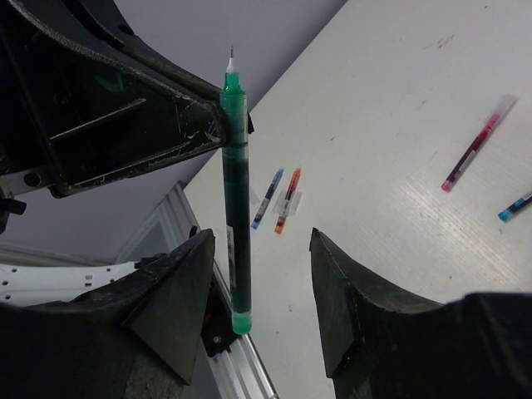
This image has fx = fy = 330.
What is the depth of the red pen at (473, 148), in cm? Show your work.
Actual size ≈ 14.5 cm
Edge pixels: (444, 190), (512, 95)
Size in the image = √((512 - 444)² + (190 - 95)²) = 117 px
Depth = focal length · actual size / size in the image = 330 · 14.5 / 117 = 40.9 cm
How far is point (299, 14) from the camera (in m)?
0.645
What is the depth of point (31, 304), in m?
0.391
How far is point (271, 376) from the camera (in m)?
0.468
